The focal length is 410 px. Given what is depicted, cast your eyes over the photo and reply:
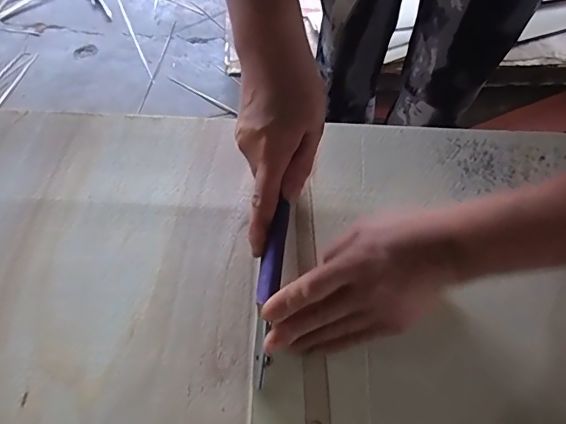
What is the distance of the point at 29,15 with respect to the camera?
1.47 metres

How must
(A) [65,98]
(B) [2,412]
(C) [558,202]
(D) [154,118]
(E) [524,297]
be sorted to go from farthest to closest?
(A) [65,98] > (D) [154,118] > (E) [524,297] > (B) [2,412] > (C) [558,202]

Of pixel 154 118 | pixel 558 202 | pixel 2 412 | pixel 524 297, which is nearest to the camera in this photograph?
pixel 558 202

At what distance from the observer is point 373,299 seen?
29.3 cm

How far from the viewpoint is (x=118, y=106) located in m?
1.26

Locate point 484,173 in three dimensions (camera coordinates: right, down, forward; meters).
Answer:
(0.194, -0.037, 0.389)

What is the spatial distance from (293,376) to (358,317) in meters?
0.07

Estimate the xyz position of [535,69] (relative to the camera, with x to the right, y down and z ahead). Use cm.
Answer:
(75.1, -42.4, 120.3)

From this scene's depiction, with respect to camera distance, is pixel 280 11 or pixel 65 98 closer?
pixel 280 11

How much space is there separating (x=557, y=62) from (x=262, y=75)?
125.2 centimetres

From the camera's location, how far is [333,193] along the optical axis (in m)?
0.38

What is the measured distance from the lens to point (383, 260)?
292mm

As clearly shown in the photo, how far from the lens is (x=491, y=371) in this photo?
13.13 inches

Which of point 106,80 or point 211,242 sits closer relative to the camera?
point 211,242

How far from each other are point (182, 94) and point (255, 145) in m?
1.08

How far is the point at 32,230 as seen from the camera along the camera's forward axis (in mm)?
355

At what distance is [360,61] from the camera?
0.76 m

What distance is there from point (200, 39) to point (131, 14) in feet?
0.91

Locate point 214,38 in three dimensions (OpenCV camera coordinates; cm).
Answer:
(-23.0, -58.2, 138.2)

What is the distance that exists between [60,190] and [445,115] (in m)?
0.56

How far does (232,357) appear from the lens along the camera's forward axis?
319 mm

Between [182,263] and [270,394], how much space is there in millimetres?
128
